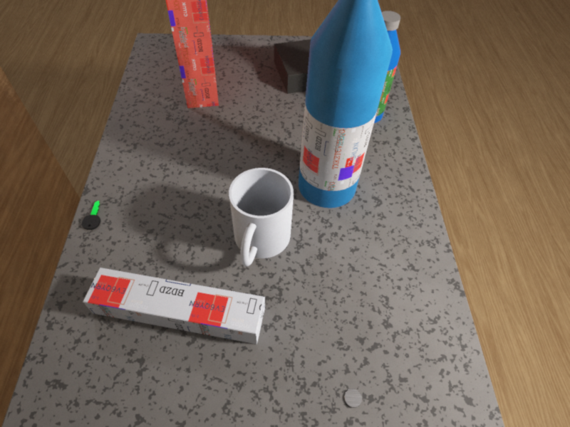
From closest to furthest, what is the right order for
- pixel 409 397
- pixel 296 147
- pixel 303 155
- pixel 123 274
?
pixel 409 397, pixel 123 274, pixel 303 155, pixel 296 147

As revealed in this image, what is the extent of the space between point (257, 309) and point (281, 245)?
0.336ft

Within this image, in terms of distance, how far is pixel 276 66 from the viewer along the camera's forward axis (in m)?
0.80

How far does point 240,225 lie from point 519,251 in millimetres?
1284

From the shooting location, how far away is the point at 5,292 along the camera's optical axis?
37.35 inches

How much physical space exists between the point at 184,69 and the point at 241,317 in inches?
16.36

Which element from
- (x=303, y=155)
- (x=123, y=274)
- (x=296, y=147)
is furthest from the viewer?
(x=296, y=147)

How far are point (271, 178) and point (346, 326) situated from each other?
206 mm

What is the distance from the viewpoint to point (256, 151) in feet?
2.19

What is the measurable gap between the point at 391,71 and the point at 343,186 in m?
0.21

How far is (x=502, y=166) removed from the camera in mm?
1679

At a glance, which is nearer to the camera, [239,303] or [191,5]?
[239,303]

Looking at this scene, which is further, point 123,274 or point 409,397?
point 123,274

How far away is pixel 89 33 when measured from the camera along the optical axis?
7.065 ft

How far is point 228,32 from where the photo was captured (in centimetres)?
219.5

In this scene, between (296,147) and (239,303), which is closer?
(239,303)

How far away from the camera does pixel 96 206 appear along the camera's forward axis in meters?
0.59

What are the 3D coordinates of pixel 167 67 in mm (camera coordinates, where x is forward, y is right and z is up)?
(792, -224, 279)

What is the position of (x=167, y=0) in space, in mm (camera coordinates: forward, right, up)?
(573, -163, 295)

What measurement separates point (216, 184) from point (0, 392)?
76.3 cm

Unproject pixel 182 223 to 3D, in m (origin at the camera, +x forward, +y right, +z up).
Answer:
(0.582, -0.145, -0.015)

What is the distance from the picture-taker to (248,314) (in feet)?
1.54

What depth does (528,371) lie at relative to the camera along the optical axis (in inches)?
47.25
